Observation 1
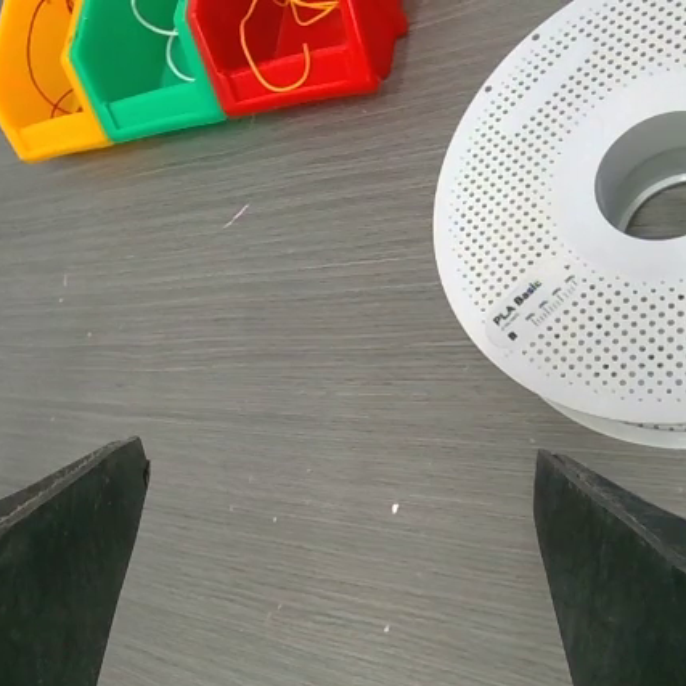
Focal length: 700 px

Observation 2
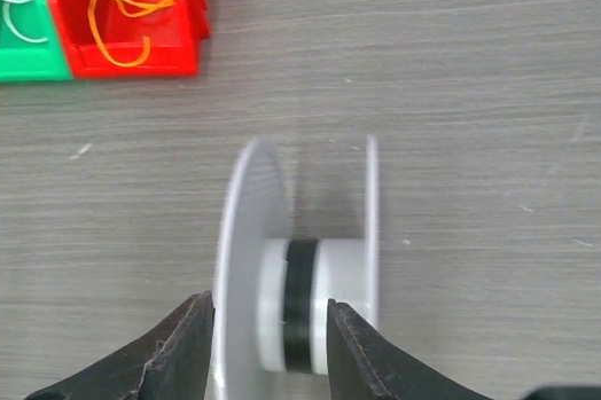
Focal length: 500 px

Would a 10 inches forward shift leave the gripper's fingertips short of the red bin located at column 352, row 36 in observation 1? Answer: Yes.
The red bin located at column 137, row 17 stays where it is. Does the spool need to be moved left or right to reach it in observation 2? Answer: Left.
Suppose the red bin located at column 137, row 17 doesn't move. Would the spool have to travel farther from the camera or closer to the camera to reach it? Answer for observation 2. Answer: Farther.
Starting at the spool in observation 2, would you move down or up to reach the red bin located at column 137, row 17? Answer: Up.
